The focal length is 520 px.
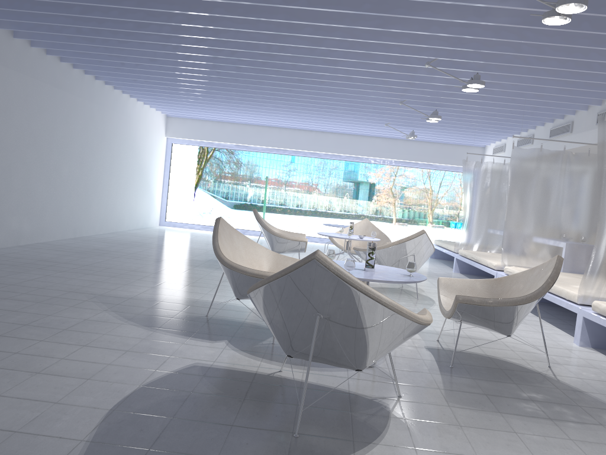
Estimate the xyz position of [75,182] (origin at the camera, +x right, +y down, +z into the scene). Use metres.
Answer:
(-3.42, -0.67, 7.88)

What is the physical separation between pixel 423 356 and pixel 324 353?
1346 millimetres

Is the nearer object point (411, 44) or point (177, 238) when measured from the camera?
point (411, 44)

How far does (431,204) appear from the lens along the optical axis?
43.3 ft

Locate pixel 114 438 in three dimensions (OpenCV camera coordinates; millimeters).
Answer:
(-702, 784, 1956)

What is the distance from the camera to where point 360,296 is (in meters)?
2.13

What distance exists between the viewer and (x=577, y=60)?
505cm

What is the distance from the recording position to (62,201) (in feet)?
24.8

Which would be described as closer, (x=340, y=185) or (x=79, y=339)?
(x=79, y=339)

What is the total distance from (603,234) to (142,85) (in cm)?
697

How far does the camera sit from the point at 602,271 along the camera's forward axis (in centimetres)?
423

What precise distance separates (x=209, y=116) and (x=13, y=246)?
567cm

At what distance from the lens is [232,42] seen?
558 cm

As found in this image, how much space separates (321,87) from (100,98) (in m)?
3.68

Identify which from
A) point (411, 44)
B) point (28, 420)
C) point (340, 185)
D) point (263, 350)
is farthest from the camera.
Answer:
point (340, 185)

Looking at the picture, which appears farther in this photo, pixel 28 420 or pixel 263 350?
pixel 263 350

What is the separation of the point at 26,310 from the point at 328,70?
4.20 m

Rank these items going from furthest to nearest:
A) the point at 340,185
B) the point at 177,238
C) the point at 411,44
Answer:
1. the point at 340,185
2. the point at 177,238
3. the point at 411,44

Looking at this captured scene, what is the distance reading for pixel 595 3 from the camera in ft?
12.1

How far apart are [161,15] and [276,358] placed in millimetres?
3494

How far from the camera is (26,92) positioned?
6.43 meters

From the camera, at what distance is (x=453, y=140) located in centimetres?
1098

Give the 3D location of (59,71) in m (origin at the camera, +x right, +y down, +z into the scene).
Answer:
(-3.31, -2.12, 7.12)
